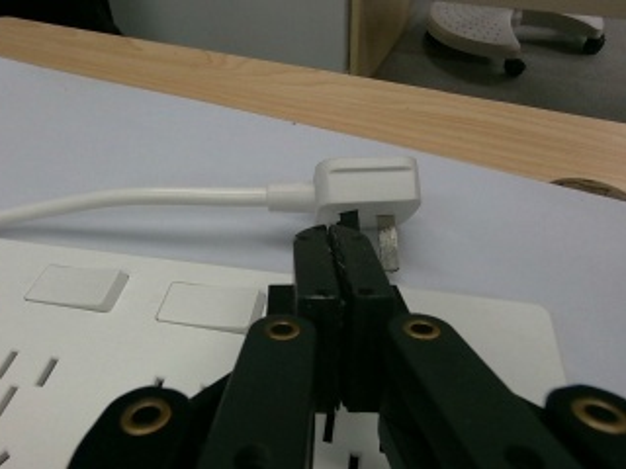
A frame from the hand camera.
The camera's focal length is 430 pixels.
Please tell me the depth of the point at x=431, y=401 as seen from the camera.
5.7 cm
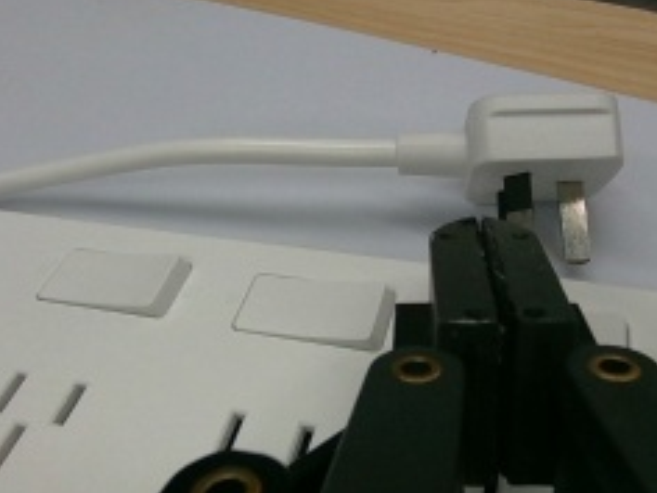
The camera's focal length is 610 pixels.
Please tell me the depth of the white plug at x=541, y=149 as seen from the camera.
12.6 cm
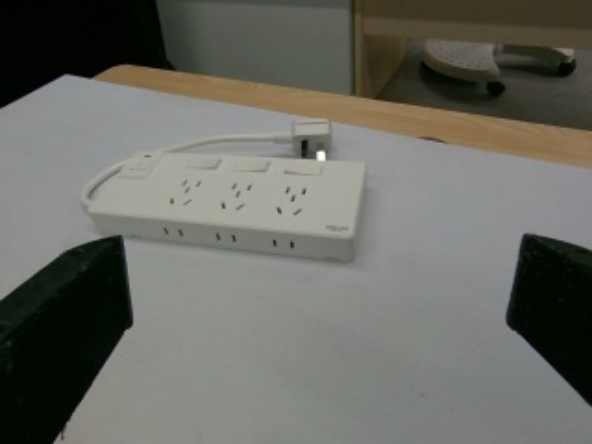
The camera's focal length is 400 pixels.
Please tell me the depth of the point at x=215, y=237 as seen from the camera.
29.2 cm
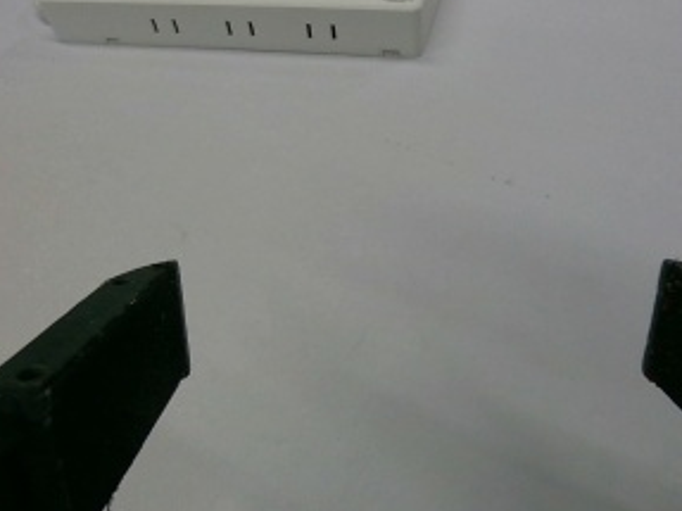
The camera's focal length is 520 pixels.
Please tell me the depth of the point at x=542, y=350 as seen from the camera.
14.0 cm
